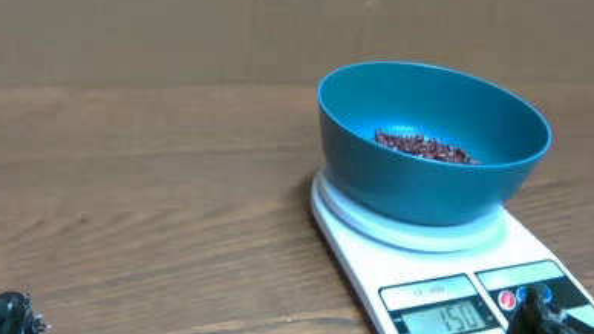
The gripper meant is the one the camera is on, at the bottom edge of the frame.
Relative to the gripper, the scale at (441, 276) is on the right.
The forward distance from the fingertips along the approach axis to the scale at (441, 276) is 186 millimeters.
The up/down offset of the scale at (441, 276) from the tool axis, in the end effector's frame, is 150 millimeters down.
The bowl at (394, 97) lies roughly 371 millimeters from the fingertips.
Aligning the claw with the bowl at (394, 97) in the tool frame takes 102 millimeters right and 84 millimeters down.
